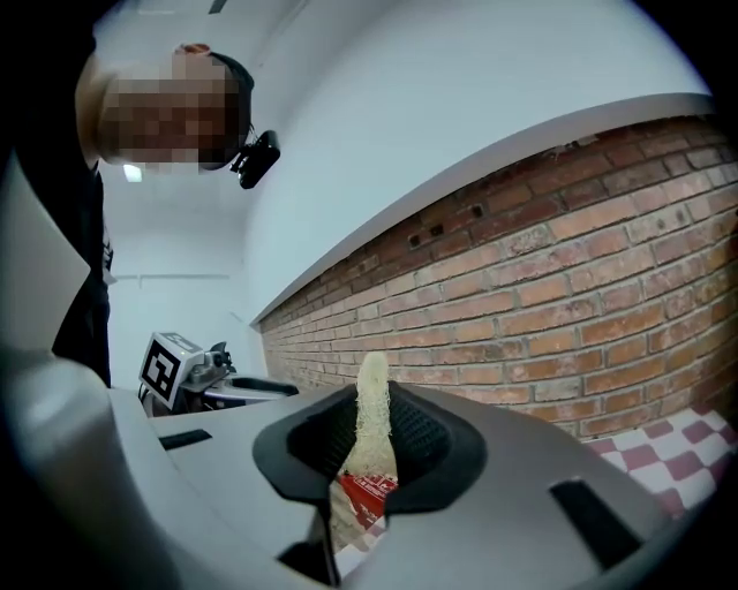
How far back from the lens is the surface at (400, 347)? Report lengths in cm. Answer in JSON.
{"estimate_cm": 57.4}
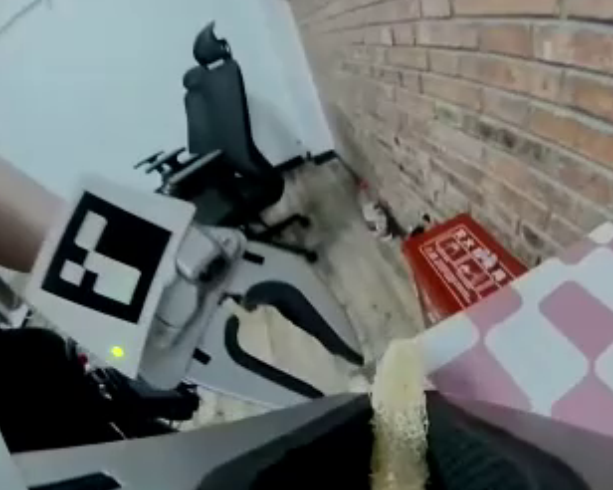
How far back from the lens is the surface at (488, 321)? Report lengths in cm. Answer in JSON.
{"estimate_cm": 26.5}
